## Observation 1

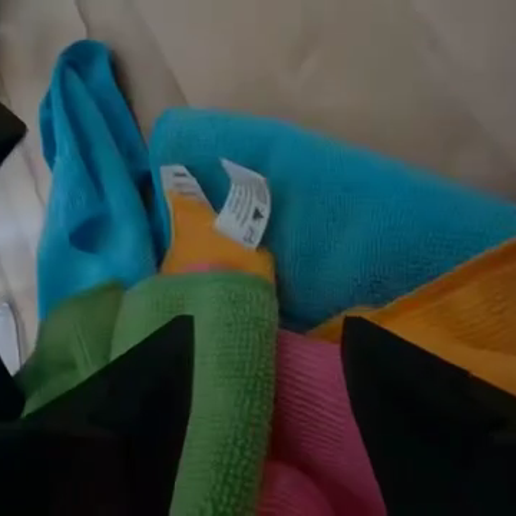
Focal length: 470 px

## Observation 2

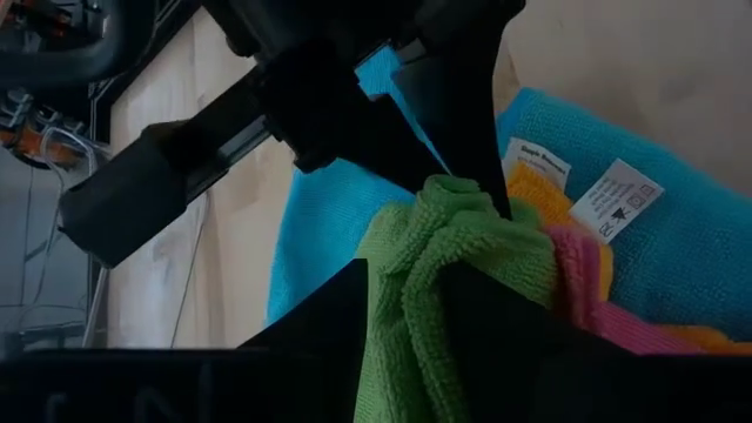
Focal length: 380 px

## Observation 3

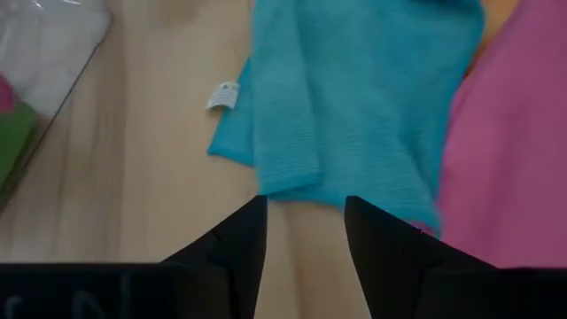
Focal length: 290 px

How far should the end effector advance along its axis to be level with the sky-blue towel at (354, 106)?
9.0 cm
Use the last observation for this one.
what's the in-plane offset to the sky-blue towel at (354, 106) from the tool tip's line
3.4 cm right, then 2.5 cm up
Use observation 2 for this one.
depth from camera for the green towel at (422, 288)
10.1 cm
